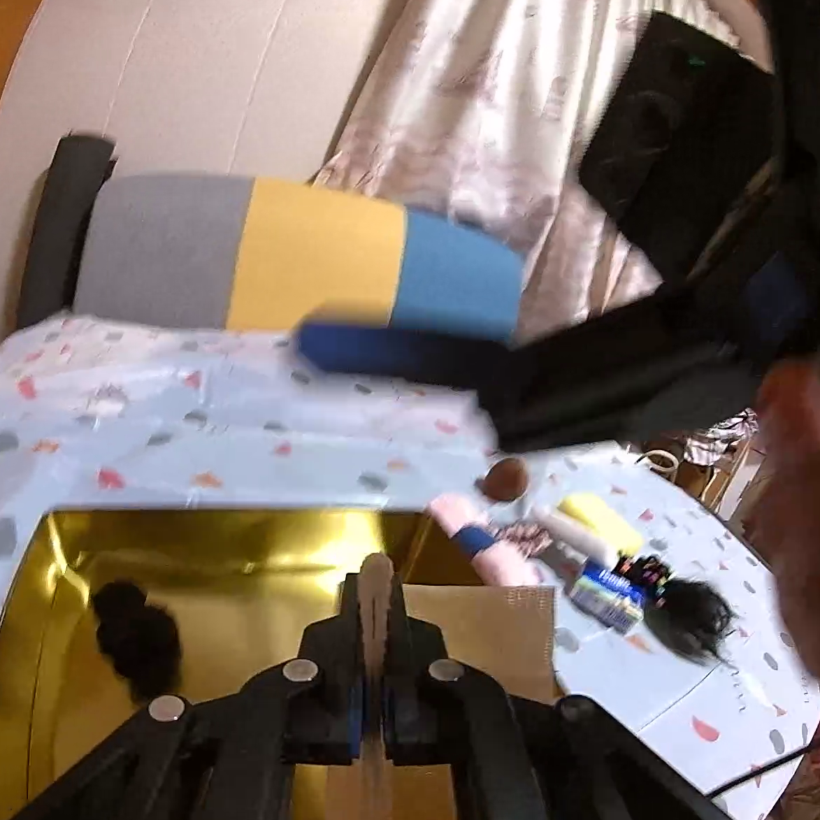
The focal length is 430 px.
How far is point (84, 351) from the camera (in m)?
0.555
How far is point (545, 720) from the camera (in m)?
0.065
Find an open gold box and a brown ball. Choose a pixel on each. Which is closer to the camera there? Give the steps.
Open gold box: at (213, 542), depth ≈ 27.4 cm
Brown ball: at (507, 478), depth ≈ 47.2 cm
Comparison: 27.4 < 47.2
Closer to the camera: open gold box
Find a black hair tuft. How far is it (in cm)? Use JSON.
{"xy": [697, 618], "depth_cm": 31.0}
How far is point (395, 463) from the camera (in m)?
0.497
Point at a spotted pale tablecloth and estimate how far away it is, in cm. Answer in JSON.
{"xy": [101, 437], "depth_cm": 37.0}
